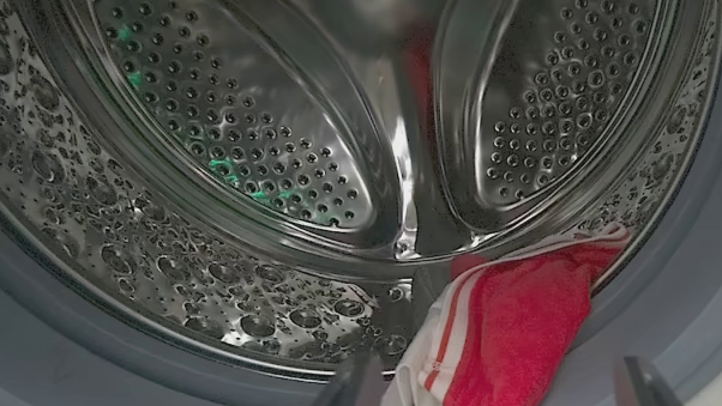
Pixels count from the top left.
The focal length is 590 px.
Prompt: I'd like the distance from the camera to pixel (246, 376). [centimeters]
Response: approximately 27.0cm

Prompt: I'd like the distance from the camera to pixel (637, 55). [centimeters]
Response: approximately 45.3cm

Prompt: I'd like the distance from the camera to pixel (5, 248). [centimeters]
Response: approximately 25.7cm

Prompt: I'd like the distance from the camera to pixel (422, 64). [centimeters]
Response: approximately 46.9cm

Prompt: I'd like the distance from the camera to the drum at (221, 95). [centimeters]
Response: approximately 51.4cm

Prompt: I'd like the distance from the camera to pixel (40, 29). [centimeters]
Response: approximately 48.3cm

